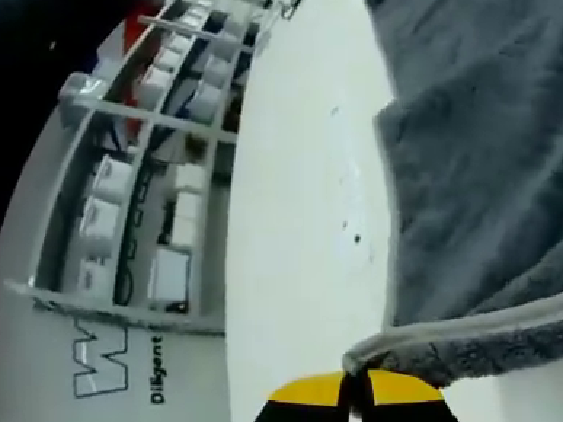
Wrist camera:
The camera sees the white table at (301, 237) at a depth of 18.6 in.
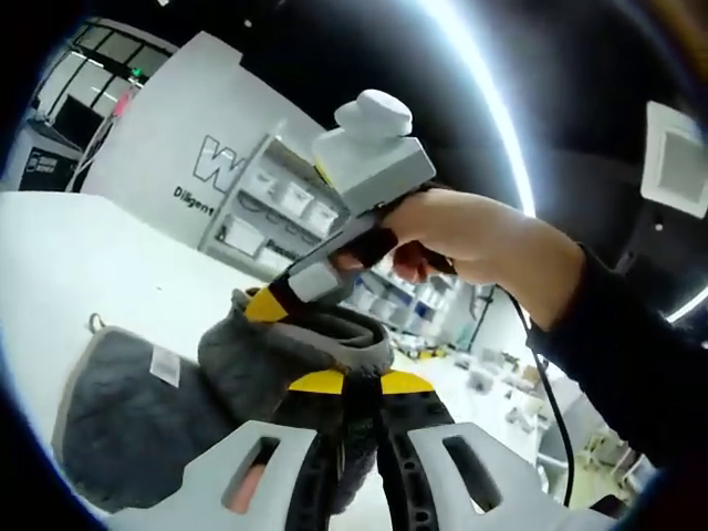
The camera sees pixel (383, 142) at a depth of 5.1 in.
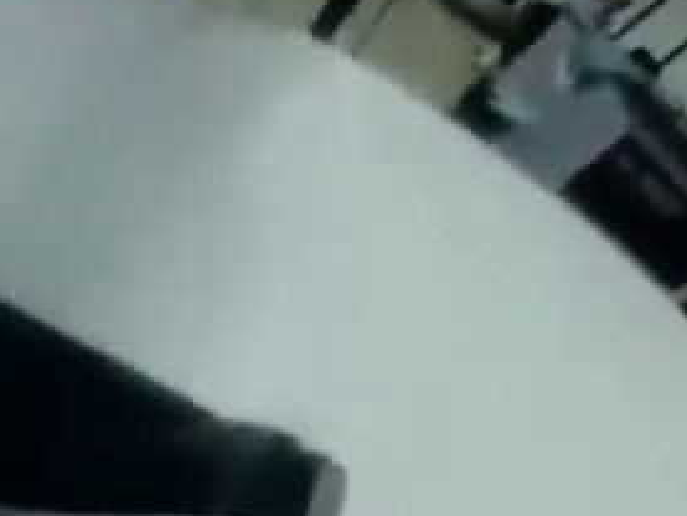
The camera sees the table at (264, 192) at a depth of 14.2 in.
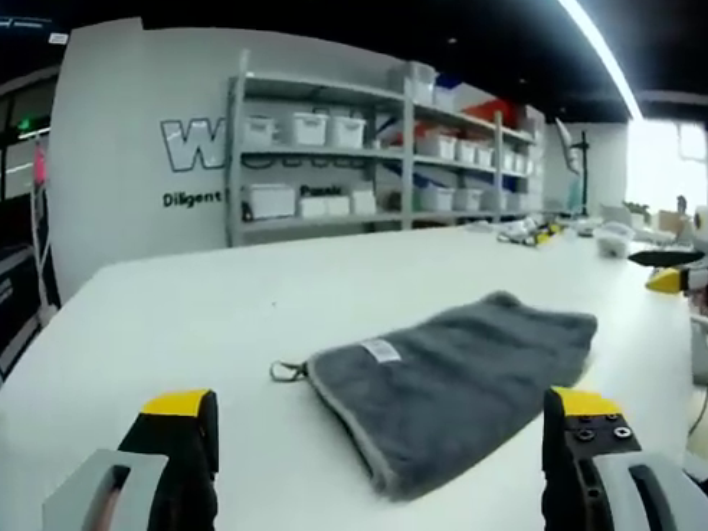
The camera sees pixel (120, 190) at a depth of 75.8 in.
